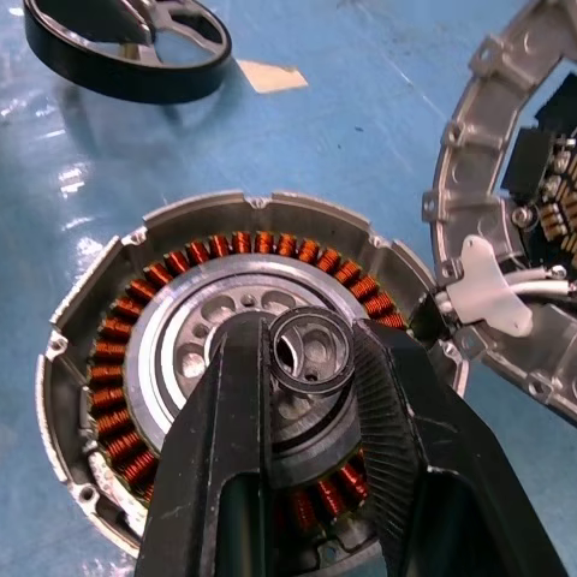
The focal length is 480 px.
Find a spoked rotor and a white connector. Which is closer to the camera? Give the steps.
Spoked rotor: at (134, 83), depth ~ 17.8 cm
White connector: at (482, 296), depth ~ 10.7 cm
Compare the depths: 10.7 < 17.8
Closer: white connector
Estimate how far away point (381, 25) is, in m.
0.25
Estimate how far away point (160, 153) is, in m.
0.19
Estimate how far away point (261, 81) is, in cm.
21.8
